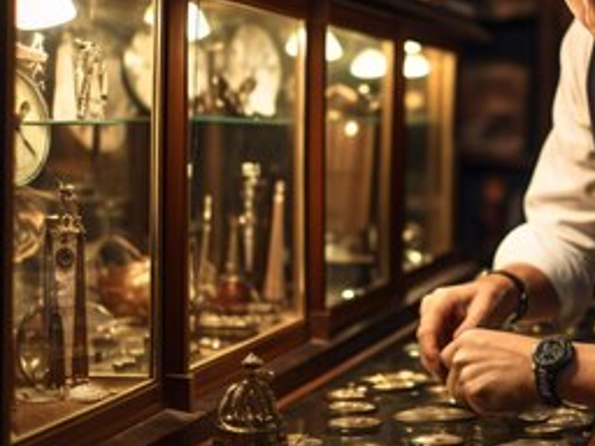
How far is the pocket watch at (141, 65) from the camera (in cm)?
274.2
